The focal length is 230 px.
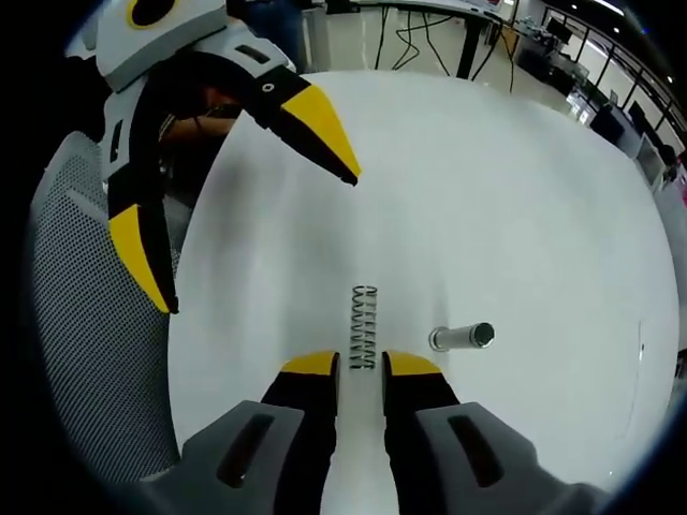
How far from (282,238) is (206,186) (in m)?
0.121

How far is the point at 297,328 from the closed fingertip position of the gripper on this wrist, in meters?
0.044

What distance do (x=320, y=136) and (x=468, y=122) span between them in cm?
23.7

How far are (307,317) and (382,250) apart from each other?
0.069 metres

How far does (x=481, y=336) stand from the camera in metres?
0.080

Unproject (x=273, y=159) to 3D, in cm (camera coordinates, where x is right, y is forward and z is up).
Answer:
(-7.8, 20.2, 9.3)

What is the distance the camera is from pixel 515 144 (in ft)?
0.681

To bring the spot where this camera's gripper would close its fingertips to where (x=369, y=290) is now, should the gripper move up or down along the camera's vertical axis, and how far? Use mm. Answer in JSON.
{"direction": "up", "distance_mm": 37}

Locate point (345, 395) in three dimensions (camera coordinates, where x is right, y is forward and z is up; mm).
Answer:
(-4, 122, -89)

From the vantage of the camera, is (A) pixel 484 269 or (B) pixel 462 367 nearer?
(B) pixel 462 367

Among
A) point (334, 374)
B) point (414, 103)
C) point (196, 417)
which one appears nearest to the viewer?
point (334, 374)

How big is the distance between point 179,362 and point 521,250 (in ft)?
0.979

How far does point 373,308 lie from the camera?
143 mm

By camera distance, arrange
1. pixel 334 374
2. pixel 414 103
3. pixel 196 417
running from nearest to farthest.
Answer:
1. pixel 334 374
2. pixel 196 417
3. pixel 414 103

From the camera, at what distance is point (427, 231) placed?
0.537 feet

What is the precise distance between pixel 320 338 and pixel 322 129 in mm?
119

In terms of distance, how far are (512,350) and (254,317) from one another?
18.8 cm

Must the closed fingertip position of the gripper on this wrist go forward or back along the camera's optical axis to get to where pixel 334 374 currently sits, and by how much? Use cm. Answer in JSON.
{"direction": "back", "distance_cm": 3.9}

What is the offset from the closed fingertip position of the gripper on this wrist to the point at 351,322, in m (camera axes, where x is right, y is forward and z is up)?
(-0.004, 0.015, 0.018)

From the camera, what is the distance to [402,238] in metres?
0.162

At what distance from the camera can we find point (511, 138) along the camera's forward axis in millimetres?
211

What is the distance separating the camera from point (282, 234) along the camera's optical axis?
0.552ft

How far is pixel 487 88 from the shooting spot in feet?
0.884

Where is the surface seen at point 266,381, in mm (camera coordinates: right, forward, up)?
(-57, 126, -85)

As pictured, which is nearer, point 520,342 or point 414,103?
point 520,342

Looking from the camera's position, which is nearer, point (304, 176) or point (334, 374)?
point (334, 374)

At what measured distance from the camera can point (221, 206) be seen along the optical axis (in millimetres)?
184
